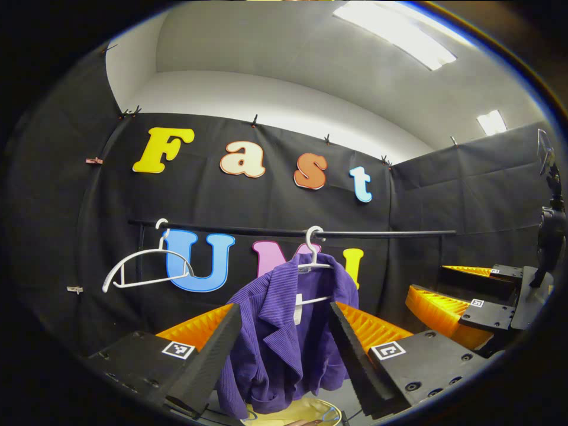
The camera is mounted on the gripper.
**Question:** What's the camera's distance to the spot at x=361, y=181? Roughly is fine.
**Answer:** ~47 inches

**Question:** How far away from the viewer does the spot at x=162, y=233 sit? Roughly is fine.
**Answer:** ~29 inches

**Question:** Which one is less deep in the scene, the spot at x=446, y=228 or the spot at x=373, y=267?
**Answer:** the spot at x=446, y=228

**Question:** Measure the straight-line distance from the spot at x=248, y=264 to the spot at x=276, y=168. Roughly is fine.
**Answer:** ~24 inches

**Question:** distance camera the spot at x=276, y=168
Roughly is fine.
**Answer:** ~40 inches

